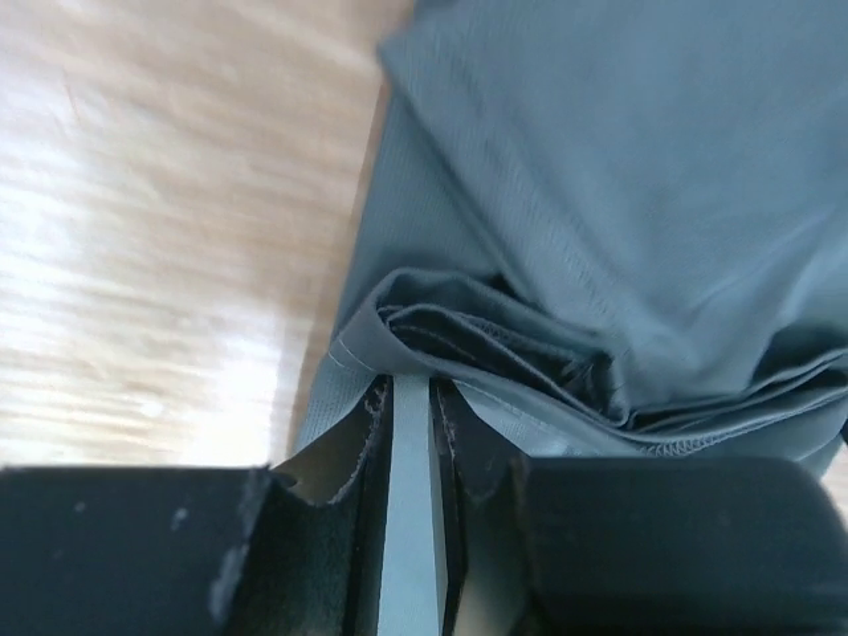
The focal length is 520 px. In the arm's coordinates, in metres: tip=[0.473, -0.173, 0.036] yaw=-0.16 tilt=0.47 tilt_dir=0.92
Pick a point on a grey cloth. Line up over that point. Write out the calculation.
Grey cloth: at (602, 241)
Where the gripper would land: (410, 375)
Offset right in the image ~ 0.057 m
Offset up in the image ~ 0.037 m
Image right, in the arm's axes = (cos(yaw), sin(yaw)) = (cos(-0.16), sin(-0.16)) = (0.987, -0.159)
Image up, in the arm's axes = (-sin(yaw), cos(yaw)) = (0.159, 0.987)
Move = offset right * image right + offset up * image up = 0.057 * (0.987, -0.159) + 0.037 * (0.159, 0.987) = (0.062, 0.027) m
Goal = tip + move = (0.473, -0.173) + (0.062, 0.027) = (0.535, -0.146) m
Distance to move = sqrt(0.062**2 + 0.027**2) = 0.068 m
Lined up already (within 0.02 m)? 0.068 >= 0.02, so no
